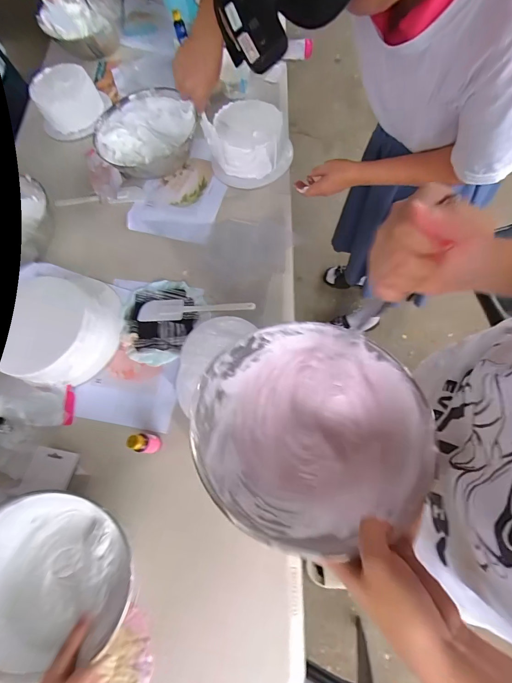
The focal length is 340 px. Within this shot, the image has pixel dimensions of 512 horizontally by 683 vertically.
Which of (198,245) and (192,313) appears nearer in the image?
(192,313)

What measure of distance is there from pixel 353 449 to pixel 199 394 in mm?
192

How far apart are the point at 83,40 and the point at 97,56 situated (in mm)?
48

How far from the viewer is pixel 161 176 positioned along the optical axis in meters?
0.800

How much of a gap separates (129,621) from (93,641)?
0.228 feet

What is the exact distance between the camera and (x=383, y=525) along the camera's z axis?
283mm

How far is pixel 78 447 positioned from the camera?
637 millimetres

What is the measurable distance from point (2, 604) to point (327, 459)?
51.9 cm

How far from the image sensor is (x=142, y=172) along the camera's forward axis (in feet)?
2.517

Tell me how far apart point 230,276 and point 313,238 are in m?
0.771

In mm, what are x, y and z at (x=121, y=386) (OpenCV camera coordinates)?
(-262, 88, 677)

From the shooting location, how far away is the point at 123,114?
2.730 ft

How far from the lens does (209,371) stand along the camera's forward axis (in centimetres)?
37.7

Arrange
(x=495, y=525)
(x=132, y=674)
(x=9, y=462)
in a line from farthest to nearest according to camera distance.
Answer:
(x=9, y=462) > (x=132, y=674) > (x=495, y=525)

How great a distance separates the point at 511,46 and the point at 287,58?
0.767 m

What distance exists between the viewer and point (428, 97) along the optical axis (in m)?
0.488

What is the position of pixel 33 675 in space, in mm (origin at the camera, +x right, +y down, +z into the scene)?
(-301, 452, 472)

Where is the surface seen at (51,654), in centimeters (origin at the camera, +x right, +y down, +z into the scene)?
(-28.8, 44.3, 49.3)

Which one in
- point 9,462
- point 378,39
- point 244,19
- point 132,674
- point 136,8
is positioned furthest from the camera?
point 136,8

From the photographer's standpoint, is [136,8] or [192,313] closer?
[192,313]

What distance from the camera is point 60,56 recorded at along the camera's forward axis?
3.341ft

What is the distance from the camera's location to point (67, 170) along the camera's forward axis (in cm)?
93.3

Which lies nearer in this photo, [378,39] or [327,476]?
[327,476]
